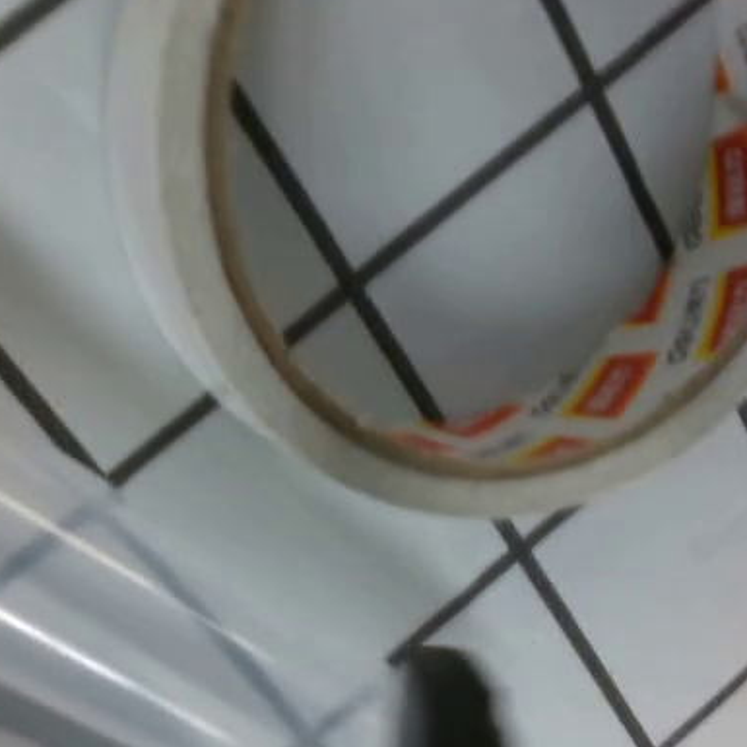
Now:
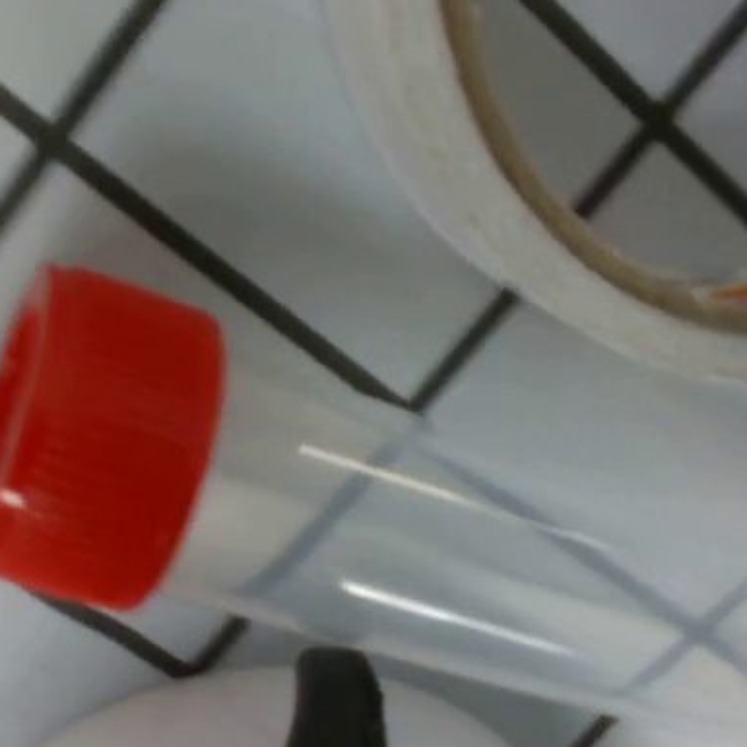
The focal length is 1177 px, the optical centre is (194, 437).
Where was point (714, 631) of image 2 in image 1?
[322, 739]
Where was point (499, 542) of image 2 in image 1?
[159, 622]
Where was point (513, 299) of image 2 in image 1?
[214, 405]
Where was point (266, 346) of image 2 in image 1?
out of view
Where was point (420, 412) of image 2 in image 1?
[116, 484]
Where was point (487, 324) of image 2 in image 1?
[187, 423]
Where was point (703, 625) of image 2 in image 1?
[314, 732]
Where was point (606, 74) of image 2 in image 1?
[319, 237]
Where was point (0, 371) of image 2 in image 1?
out of view
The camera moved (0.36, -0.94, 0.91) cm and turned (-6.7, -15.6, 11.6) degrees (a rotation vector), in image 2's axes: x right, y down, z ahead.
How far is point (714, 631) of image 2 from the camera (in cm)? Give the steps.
In image 1: (322, 739)
Lens distortion: small
With the camera's turn undone = (322, 739) rotated by (6.7, 15.6, -11.6) degrees = (705, 546)
Parallax in y = 546 − 631 = -85 px
Pixels from centre = 546 − 437 = 109 px
Depth = (focal length × move down − pixels from centre × move ahead) ÷ parallax = (1177 × (-0.94) − 109 × 0.91) ÷ (-85) = (-1106.38 − 99.19) ÷ (-85) = -1205.57 ÷ (-85) = 14.2 cm
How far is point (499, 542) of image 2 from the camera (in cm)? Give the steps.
In image 1: (159, 622)
Lens distortion: small
With the camera's turn undone = (159, 622) rotated by (6.7, 15.6, -11.6) degrees = (507, 457)
Parallax in y = 457 − 542 = -85 px
Pixels from centre = 457 − 437 = 20 px
Depth = (focal length × move down − pixels from centre × move ahead) ÷ parallax = (1177 × (-0.94) − 20 × 0.91) ÷ (-85) = (-1106.38 − 18.2) ÷ (-85) = -1124.58 ÷ (-85) = 13.2 cm
